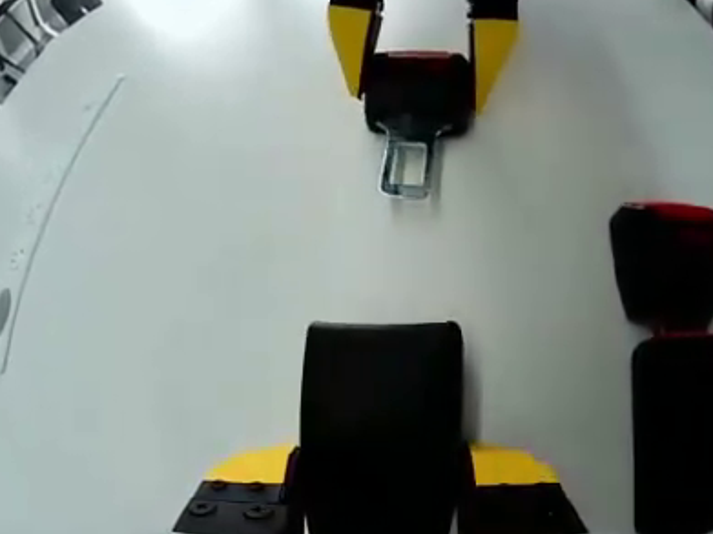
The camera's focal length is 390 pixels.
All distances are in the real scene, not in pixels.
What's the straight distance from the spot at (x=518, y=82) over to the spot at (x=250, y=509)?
~0.216 meters.
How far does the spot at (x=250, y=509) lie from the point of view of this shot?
~0.069 meters.
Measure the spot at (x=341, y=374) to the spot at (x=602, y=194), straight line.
~0.133 meters.
